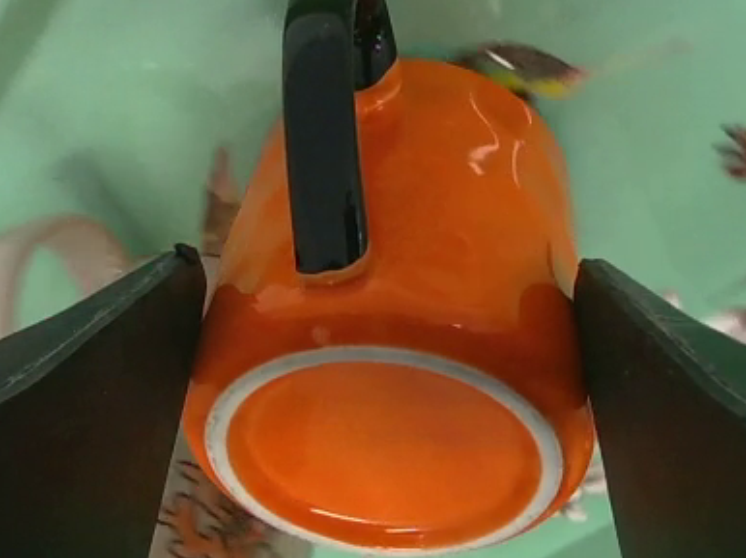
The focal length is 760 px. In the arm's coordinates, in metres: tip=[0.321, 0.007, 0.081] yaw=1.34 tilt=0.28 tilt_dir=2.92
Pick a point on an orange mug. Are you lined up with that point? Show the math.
Orange mug: at (387, 398)
Spot straight below the gripper: (386, 273)
Offset right in the image: about 0.001 m
Offset up in the image: about -0.006 m
Image right, in the arm's axes = (cos(yaw), sin(yaw)) = (cos(1.34), sin(1.34)) = (0.229, 0.973)
Image up, in the arm's axes = (-sin(yaw), cos(yaw)) = (-0.973, 0.229)
Move = offset right * image right + offset up * image up = 0.001 * (0.229, 0.973) + (-0.006) * (-0.973, 0.229) = (0.006, 0.000) m
Target = tip + move = (0.321, 0.007) + (0.006, 0.000) = (0.327, 0.007) m
Distance to move = sqrt(0.006^2 + 0.000^2) = 0.006 m
Lined up (within 0.02 m)? 0.006 < 0.02, so yes
